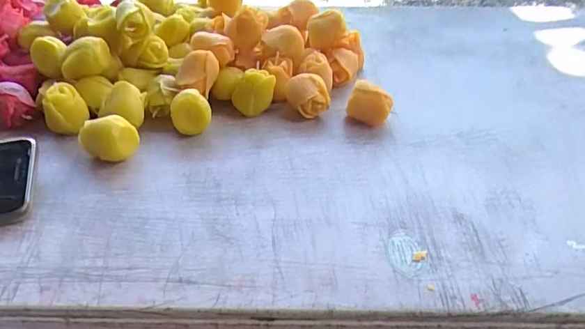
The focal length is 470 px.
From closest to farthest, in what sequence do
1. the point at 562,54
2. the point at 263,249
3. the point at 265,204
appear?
the point at 263,249, the point at 265,204, the point at 562,54

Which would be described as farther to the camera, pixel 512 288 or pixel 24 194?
pixel 24 194

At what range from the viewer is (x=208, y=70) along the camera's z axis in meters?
0.42

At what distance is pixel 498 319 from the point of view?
28.1 cm

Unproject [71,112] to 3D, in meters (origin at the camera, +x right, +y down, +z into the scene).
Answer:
(-0.187, -0.044, 0.400)

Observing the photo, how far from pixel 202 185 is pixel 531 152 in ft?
0.92

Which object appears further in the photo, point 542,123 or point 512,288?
point 542,123

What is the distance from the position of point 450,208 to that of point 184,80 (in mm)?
252

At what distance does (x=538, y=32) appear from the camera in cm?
68.1

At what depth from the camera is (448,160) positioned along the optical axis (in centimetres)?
39.9

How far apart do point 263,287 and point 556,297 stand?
0.18 metres

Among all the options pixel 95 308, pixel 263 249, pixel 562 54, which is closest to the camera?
pixel 95 308

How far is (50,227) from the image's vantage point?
1.076 feet

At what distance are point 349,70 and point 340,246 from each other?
24.6cm

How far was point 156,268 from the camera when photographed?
0.992 ft

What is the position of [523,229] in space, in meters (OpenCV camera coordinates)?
(0.161, 0.045, 0.330)

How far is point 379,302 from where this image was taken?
284 millimetres

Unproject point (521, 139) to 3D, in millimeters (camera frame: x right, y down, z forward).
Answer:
(206, -23, 427)

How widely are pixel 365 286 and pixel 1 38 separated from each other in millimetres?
429

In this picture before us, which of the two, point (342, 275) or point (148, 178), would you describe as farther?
point (148, 178)

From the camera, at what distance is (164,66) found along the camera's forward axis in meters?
0.48

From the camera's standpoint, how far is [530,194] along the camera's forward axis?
0.36 meters

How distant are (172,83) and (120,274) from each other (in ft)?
0.66
